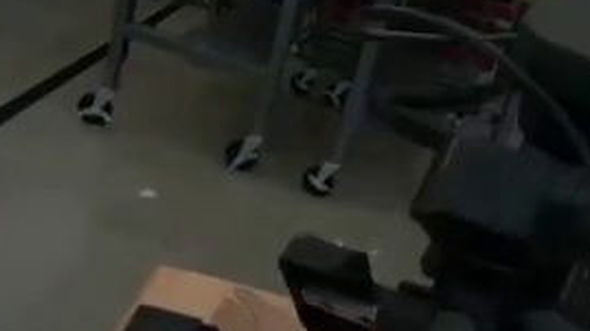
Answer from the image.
I want to know how far the spot at (154, 246) is from the camera. In m, please.
2.20
Give me the depth of the spot at (286, 82). In m, please.
3.79
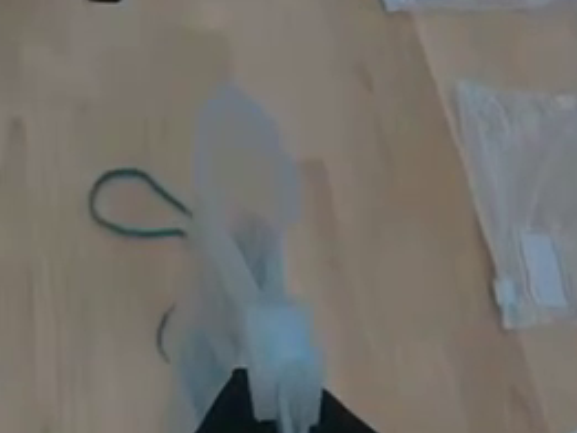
I want to know how far the spot at (531, 173) is from the camera. In m, please.
0.46
Give me the depth of the spot at (109, 425). In m, please.
0.34
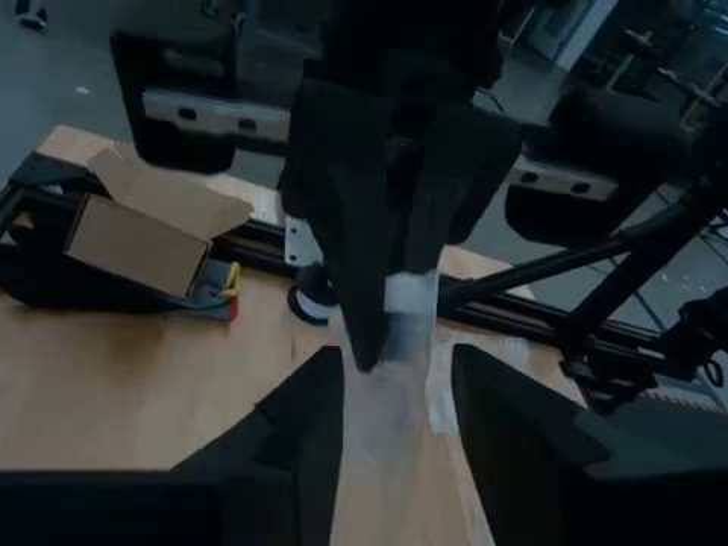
I want to know how far the spot at (417, 385) is from the camera. In m, please.
0.13
Give me the depth of the spot at (184, 483). In m, please.
0.03
